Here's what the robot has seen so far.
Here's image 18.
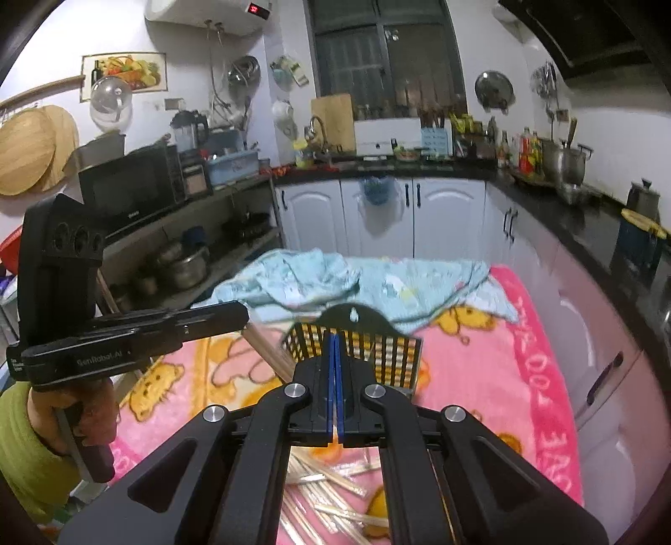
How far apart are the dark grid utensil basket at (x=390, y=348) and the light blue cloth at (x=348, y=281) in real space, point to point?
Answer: roughly 27.3 centimetres
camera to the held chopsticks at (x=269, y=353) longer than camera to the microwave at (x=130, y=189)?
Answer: no
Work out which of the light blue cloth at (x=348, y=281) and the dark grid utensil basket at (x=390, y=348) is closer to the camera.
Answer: the dark grid utensil basket
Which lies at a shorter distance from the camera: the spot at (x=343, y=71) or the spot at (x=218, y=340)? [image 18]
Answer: the spot at (x=218, y=340)
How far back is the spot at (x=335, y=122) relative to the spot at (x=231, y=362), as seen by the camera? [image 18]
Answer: roughly 122.8 centimetres
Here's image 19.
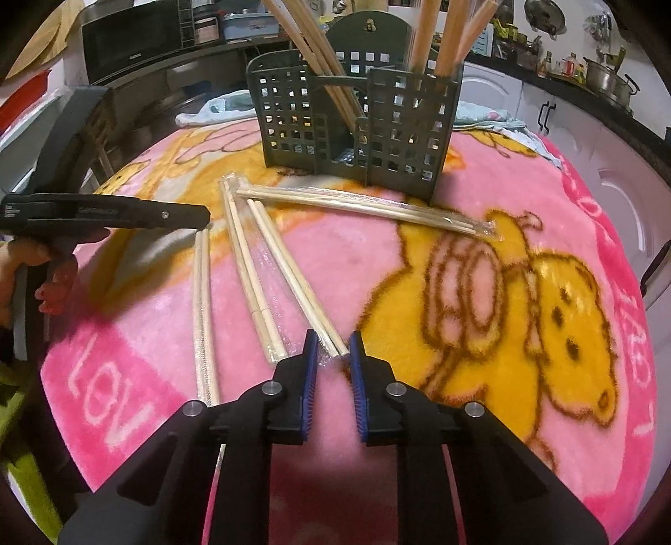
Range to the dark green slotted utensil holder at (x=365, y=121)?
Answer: roughly 17.0 centimetres
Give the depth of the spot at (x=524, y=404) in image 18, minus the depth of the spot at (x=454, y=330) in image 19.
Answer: 14.6 centimetres
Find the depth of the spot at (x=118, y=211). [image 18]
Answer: roughly 64.3 centimetres
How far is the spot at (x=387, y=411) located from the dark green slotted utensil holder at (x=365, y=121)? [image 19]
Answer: roughly 18.8 centimetres
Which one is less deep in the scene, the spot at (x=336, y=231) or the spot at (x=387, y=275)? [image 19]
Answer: the spot at (x=387, y=275)
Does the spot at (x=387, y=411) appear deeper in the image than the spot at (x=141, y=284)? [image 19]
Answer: no
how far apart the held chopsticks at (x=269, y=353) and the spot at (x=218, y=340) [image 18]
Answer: roughly 42.3 centimetres
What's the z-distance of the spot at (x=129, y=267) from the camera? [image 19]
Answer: roughly 16.6 centimetres
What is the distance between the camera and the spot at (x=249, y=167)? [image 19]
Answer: roughly 24.9 centimetres
